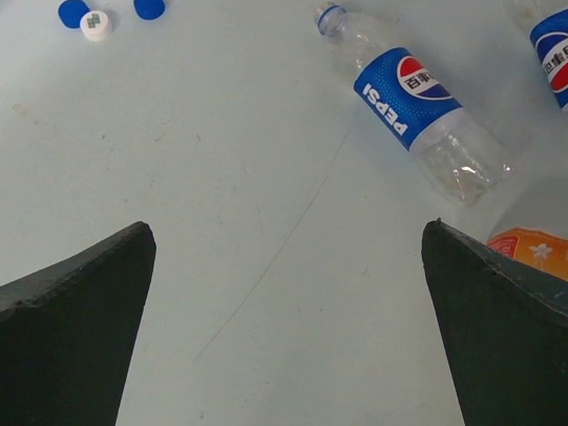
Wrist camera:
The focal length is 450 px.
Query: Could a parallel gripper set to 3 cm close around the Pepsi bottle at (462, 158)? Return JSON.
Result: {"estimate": false}
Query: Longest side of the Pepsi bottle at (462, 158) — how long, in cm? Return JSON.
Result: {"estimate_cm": 22.6}
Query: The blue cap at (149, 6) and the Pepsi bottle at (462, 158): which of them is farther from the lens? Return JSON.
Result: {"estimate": "blue cap"}
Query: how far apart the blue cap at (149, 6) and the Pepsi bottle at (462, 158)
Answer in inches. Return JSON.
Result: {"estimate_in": 13.3}
